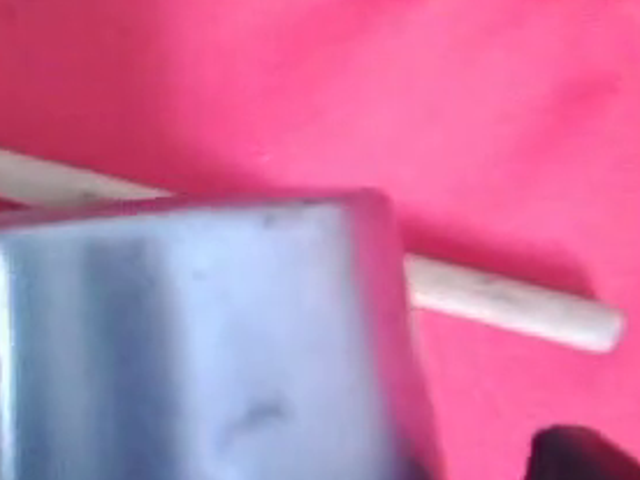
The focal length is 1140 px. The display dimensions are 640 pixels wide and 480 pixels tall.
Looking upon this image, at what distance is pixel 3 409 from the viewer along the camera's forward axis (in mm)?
101

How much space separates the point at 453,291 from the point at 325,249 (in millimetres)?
58

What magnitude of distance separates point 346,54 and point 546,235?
0.040 metres

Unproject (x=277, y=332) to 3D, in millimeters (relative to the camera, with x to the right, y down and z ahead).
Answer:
(-4, 9, 106)

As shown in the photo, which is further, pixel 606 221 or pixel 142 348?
pixel 606 221

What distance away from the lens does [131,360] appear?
10.1 centimetres

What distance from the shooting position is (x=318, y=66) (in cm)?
16.3

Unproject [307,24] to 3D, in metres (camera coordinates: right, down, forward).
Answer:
(-0.002, -0.031, 0.162)

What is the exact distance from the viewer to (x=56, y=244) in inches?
4.02

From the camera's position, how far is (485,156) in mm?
170

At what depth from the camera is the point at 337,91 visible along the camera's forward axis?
164 millimetres

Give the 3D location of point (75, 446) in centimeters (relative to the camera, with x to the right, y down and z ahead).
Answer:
(-2.1, 1.8, 9.9)

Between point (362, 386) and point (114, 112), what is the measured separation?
65 millimetres

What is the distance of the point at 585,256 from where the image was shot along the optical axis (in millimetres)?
174

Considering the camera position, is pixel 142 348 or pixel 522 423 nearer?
pixel 142 348

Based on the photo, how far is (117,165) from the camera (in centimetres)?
15.9

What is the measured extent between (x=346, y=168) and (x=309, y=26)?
2.1cm

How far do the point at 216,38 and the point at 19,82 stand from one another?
0.093ft

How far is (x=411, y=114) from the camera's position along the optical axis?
0.548 ft
